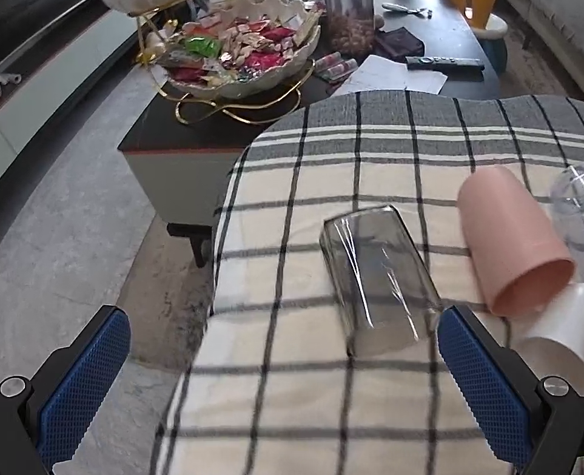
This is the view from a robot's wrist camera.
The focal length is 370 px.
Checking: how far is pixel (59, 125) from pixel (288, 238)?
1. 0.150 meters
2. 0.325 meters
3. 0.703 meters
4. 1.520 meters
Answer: 4. 1.520 meters
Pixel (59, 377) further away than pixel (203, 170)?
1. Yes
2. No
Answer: 2. No
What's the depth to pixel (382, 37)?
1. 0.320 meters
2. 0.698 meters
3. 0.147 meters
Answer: 2. 0.698 meters
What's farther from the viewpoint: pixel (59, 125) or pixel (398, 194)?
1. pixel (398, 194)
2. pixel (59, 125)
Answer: 2. pixel (59, 125)
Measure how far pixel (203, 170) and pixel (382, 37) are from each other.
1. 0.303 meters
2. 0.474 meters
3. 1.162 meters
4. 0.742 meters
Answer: 2. 0.474 meters
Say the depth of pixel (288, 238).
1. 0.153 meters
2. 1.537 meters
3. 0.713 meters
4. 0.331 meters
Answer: 4. 0.331 meters
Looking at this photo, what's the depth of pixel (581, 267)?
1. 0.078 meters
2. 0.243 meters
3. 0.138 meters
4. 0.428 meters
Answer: 2. 0.243 meters
